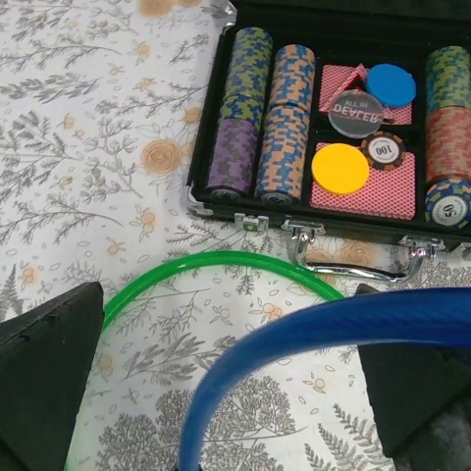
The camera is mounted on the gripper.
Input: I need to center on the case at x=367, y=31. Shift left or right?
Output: Right
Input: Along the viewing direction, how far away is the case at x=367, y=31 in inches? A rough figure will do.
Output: ~16 inches
